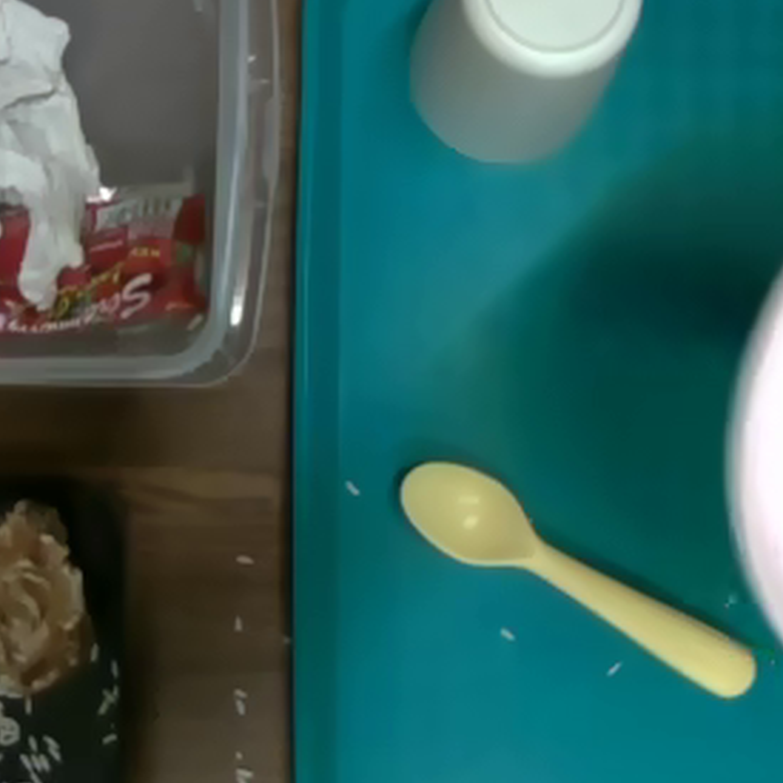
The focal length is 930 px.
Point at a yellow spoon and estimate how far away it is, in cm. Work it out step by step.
Pixel: (462, 511)
Endpoints: (406, 484), (753, 663)
Span in the image = √((753 − 406)² + (663 − 484)²) = 390 px
Physical span ≈ 15.5 cm
Distance from the camera = focal length × physical span ÷ span in the image = 930 × 15.5 ÷ 390 = 37.0 cm
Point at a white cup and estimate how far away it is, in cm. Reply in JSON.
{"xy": [533, 12], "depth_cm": 27.9}
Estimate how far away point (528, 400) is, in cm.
36.5
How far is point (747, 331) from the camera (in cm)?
37.3
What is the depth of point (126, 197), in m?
0.337
